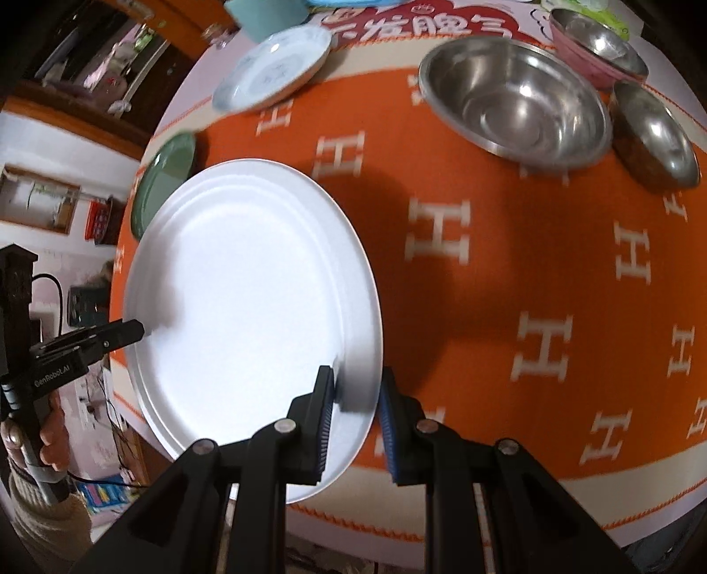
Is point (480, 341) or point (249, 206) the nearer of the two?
point (249, 206)

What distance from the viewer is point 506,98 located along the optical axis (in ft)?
0.517

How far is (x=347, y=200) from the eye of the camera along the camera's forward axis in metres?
0.204

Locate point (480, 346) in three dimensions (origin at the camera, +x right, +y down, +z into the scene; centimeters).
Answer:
(8.4, 2.9, 16.6)

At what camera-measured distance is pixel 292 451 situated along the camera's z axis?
6.9 centimetres

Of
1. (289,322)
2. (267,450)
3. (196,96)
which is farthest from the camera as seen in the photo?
(196,96)

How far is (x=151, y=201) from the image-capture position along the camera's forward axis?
0.309 meters

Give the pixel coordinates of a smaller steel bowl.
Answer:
[658,136]

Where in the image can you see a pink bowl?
(596, 44)

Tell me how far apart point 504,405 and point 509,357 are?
0.034 metres

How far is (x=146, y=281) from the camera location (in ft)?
0.571

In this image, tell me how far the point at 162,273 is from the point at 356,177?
175mm

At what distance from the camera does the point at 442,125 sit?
0.182 meters

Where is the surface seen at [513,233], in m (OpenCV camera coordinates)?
(0.111, -0.050, 0.162)

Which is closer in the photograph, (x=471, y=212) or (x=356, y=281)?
(x=356, y=281)

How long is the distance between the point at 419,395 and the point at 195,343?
160 mm

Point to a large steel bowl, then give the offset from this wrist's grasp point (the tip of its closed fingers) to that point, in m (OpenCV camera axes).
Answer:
[517,101], offset (0.142, -0.215, 0.025)

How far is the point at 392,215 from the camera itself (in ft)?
0.629

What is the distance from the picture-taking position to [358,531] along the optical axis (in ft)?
0.597

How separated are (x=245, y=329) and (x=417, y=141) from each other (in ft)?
0.628
